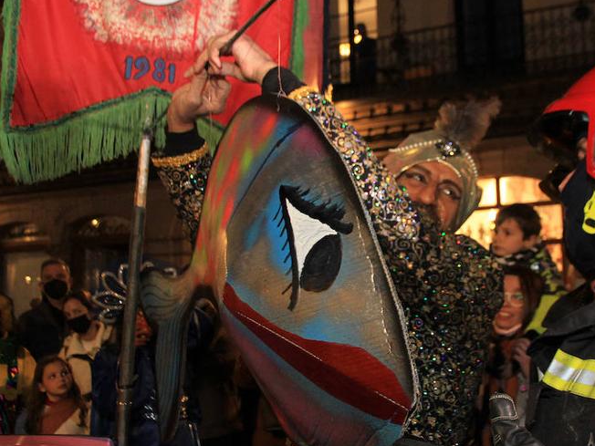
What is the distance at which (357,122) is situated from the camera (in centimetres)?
1292

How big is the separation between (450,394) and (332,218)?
608mm

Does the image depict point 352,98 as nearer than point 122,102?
No

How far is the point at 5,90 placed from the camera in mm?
3130

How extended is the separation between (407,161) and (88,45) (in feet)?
4.30

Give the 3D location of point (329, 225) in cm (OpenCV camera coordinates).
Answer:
(7, 1, 186)

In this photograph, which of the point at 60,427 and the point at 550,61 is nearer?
the point at 60,427

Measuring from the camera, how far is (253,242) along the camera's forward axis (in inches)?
79.4

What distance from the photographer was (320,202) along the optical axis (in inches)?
74.6

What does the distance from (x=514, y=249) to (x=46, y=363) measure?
3039 millimetres

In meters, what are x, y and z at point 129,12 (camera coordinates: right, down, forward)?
(-0.64, -0.81, 3.19)

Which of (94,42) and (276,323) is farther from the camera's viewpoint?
(94,42)

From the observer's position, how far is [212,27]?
3216mm

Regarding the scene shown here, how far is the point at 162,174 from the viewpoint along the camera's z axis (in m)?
2.77

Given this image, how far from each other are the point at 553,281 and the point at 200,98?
9.36 feet

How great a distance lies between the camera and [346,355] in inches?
69.3

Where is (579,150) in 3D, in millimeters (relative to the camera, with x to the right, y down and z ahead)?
(601, -156, 1698)

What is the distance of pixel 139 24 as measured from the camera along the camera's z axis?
10.4ft

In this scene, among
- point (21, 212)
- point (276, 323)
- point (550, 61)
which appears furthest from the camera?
point (21, 212)

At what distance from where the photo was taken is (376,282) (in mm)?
1776

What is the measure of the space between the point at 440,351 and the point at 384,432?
42cm

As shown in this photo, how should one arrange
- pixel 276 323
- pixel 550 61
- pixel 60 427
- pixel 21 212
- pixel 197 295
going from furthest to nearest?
pixel 21 212, pixel 550 61, pixel 60 427, pixel 197 295, pixel 276 323

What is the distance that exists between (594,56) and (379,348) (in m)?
10.6
